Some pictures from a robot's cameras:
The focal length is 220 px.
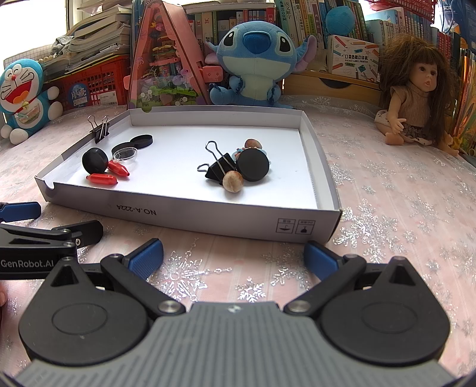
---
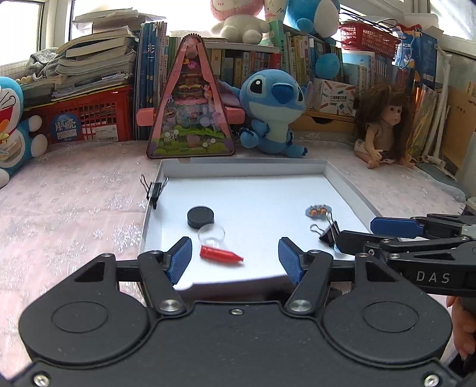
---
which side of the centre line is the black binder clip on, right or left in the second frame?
right
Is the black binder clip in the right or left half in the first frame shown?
left
